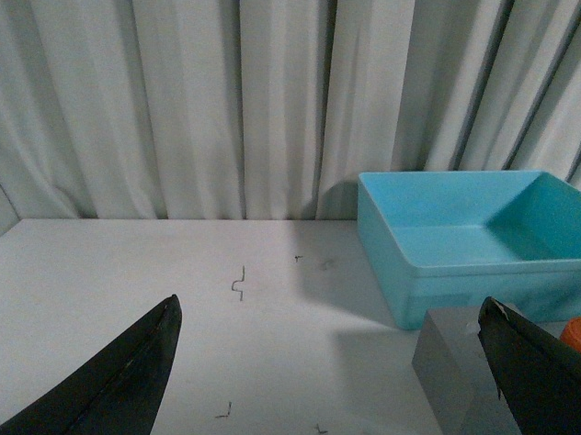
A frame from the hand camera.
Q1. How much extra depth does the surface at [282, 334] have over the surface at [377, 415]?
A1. It's 8.4 centimeters farther away.

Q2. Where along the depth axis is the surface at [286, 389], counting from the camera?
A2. 36.0 centimeters.

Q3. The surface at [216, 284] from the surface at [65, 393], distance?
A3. 43.7 centimeters

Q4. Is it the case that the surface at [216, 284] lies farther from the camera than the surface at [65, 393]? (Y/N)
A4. Y.

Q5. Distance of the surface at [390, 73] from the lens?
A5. The surface at [390, 73] sits about 49.9 centimeters away.

